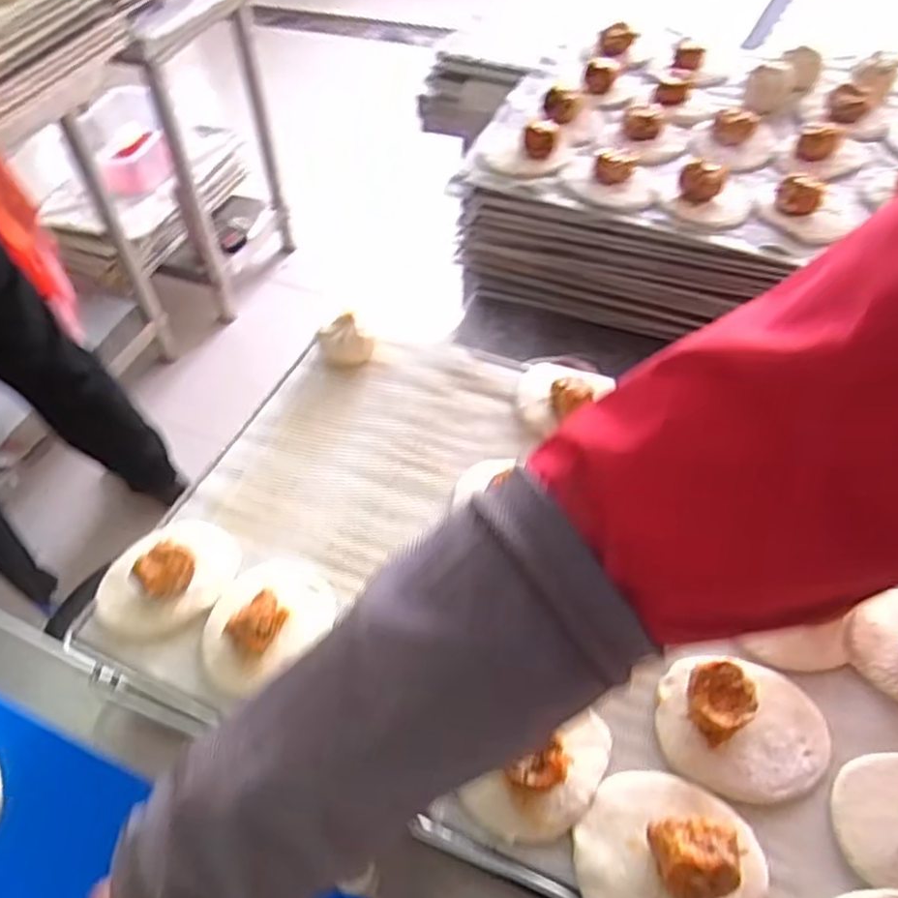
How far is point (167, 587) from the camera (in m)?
0.50
